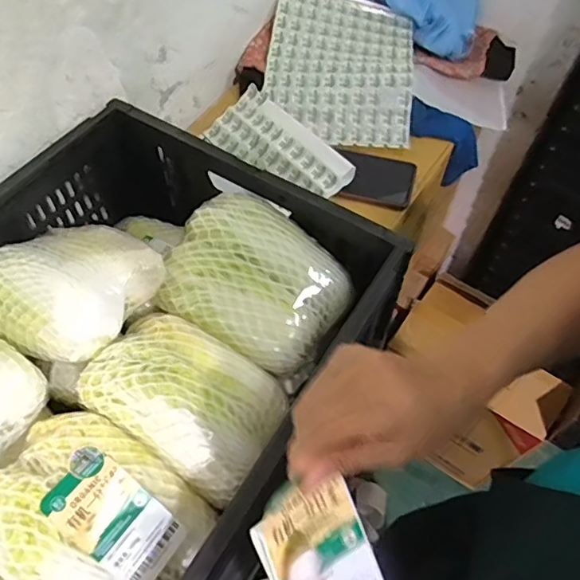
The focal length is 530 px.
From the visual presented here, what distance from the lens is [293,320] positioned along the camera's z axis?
0.522 metres

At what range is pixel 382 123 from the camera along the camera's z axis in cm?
73.1

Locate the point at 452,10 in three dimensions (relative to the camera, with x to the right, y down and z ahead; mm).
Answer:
(249, -427, 809)

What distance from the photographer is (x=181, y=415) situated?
453 mm

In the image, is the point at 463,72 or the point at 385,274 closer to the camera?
the point at 385,274

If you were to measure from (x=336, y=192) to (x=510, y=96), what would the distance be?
41.7 centimetres

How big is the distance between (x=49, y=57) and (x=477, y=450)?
3.441ft

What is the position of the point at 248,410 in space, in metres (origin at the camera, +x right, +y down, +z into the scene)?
(-0.038, 0.111, 0.488)

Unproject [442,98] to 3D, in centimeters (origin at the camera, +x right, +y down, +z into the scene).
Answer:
(22.3, -28.1, 77.4)

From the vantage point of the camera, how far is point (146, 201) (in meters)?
0.698

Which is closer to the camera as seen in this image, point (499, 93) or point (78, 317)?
point (78, 317)

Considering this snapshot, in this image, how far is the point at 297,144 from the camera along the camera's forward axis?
690 millimetres

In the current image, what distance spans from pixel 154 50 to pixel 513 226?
2.257 ft

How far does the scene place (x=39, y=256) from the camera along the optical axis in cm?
50.3

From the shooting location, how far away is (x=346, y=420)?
0.943ft

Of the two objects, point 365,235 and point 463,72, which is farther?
point 463,72

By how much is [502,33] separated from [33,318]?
777mm

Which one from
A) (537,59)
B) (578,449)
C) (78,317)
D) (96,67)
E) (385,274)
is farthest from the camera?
(537,59)

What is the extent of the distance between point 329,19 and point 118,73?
34.4 cm

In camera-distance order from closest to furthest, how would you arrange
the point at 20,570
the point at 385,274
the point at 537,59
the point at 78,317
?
the point at 20,570 → the point at 78,317 → the point at 385,274 → the point at 537,59

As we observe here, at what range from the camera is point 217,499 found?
1.508 ft

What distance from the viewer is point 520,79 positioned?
85.2cm

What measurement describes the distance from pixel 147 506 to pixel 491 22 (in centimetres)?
83.0
